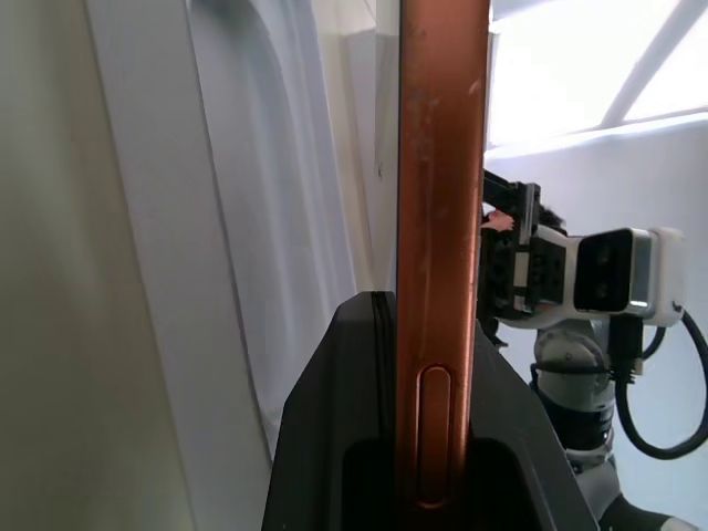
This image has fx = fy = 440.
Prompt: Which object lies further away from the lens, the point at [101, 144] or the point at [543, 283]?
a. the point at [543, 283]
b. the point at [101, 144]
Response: a. the point at [543, 283]

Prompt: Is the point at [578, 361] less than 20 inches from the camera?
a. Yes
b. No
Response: a. Yes

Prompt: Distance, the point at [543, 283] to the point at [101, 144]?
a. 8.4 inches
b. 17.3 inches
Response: a. 8.4 inches

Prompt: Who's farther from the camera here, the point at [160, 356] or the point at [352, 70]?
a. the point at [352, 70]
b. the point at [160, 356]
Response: a. the point at [352, 70]

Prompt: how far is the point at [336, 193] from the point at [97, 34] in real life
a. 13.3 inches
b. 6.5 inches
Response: b. 6.5 inches

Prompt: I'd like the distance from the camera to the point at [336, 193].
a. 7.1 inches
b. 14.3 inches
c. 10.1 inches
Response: c. 10.1 inches

